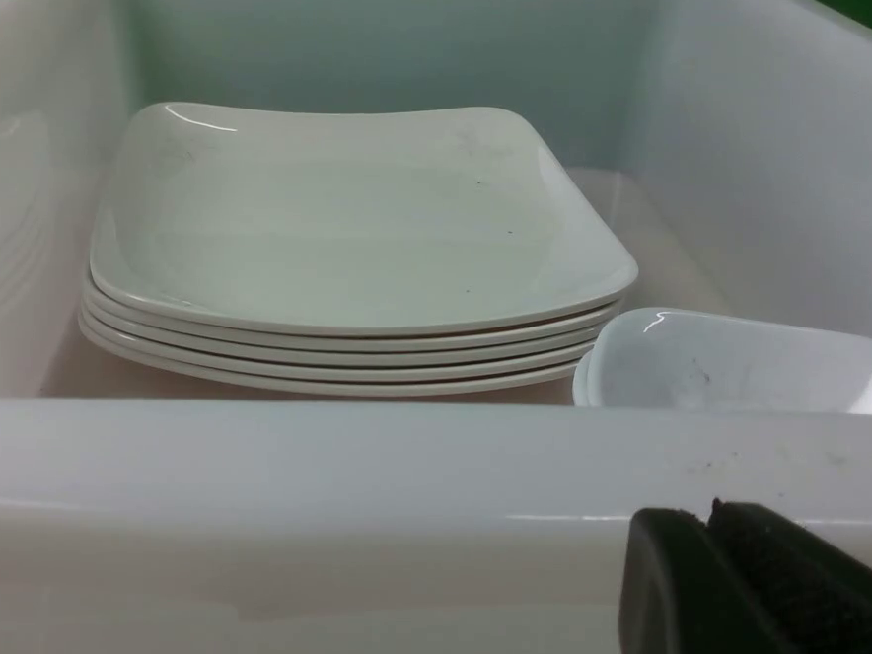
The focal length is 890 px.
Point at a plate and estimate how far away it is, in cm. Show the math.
Pixel: (296, 223)
Opposite edges: (98, 217), (604, 224)
Span in pixels = sqrt((604 - 98)**2 + (224 - 217)**2) = 506 px
Actual span ~ 23.5 cm
Distance = focal length * actual span / span in pixels = 890 * 23.5 / 506 = 41.3 cm
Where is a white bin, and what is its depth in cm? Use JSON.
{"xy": [186, 537], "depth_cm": 14.4}
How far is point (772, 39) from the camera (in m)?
0.445
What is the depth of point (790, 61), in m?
0.428
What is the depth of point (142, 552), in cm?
14.8
